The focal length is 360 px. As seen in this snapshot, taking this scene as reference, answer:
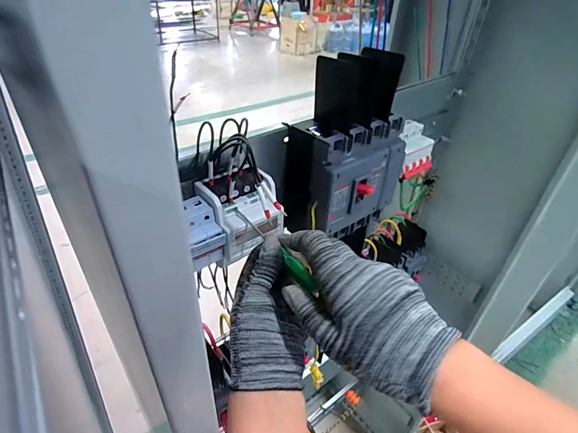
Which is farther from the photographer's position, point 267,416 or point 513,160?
point 513,160

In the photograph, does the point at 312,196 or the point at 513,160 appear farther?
the point at 513,160

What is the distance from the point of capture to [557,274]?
5.225ft

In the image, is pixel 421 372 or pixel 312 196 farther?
pixel 312 196

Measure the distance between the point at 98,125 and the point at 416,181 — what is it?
77.1 centimetres

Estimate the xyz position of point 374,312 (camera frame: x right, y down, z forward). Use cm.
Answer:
(5.9, 6.6, 25.1)

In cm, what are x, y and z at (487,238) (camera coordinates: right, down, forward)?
(42.2, 4.6, 79.3)

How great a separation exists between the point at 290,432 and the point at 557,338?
1941 mm

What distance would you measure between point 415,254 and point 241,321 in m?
0.58

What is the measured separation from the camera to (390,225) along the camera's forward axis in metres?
0.79

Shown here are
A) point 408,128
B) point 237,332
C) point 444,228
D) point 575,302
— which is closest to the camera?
point 237,332

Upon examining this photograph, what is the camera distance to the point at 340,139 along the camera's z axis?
41.7 centimetres

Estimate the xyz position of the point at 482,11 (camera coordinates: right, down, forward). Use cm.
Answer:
(30.9, -33.0, 59.8)

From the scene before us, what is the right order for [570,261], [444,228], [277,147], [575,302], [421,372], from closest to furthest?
[421,372] → [277,147] → [444,228] → [570,261] → [575,302]

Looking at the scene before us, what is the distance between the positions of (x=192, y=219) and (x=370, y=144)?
23.7cm

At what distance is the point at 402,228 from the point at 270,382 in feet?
1.85

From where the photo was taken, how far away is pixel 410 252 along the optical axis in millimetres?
773

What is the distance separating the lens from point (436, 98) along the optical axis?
68.0 centimetres

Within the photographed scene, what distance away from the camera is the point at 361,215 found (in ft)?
1.66

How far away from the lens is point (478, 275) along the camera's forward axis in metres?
0.83

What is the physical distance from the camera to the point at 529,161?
666mm

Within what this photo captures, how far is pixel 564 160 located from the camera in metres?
0.60

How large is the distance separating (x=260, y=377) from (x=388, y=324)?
4.35 inches
